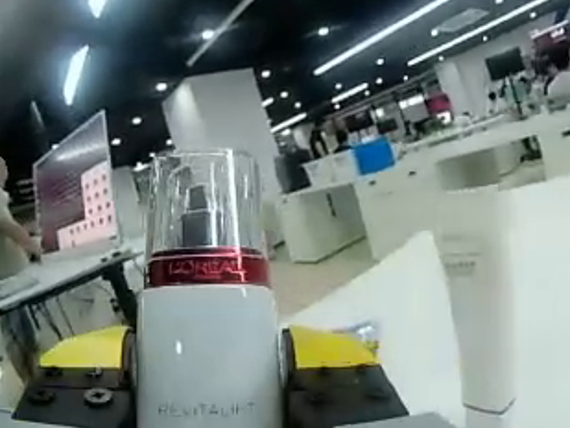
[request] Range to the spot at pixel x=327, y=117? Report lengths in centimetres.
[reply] 537
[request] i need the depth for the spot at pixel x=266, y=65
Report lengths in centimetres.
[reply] 513
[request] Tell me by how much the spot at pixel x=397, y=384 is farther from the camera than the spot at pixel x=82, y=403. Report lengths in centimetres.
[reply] 28
